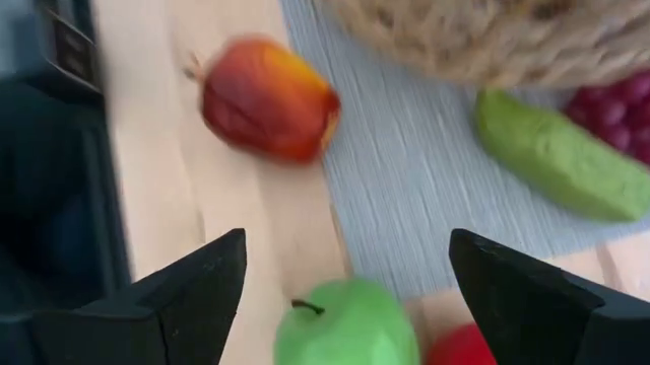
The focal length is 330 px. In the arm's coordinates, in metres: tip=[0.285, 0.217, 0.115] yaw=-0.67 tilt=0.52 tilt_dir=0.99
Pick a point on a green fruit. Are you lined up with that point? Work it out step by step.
Green fruit: at (594, 180)
Spot straight below the gripper: (347, 239)
Gap right in the image: about 0.151 m
Gap up in the image: about 0.035 m
Image right, in the arm's axes = (cos(yaw), sin(yaw)) = (cos(-0.67), sin(-0.67)) = (0.784, -0.621)
Image up, in the arm's axes = (-sin(yaw), cos(yaw)) = (0.621, 0.784)
Move = gap right * image right + gap up * image up = 0.151 * (0.784, -0.621) + 0.035 * (0.621, 0.784) = (0.140, -0.066) m
New position = tip + move = (0.285, 0.217) + (0.140, -0.066) = (0.425, 0.151) m
Length of the move = sqrt(0.140^2 + (-0.066)^2) = 0.155 m
Lined up (within 0.02 m)? 0.155 >= 0.02, so no
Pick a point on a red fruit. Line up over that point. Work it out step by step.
Red fruit: at (461, 349)
Spot straight below the gripper: (347, 239)
Gap right in the image: about 0.067 m
Gap up in the image: about -0.065 m
Image right, in the arm's axes = (cos(yaw), sin(yaw)) = (cos(-0.67), sin(-0.67)) = (0.784, -0.621)
Image up, in the arm's axes = (-sin(yaw), cos(yaw)) = (0.621, 0.784)
Move = gap right * image right + gap up * image up = 0.067 * (0.784, -0.621) + (-0.065) * (0.621, 0.784) = (0.012, -0.093) m
New position = tip + move = (0.285, 0.217) + (0.012, -0.093) = (0.297, 0.124) m
Length of the move = sqrt(0.012^2 + (-0.093)^2) = 0.094 m
Lined up before moving (within 0.02 m)? 0.094 >= 0.02, so no
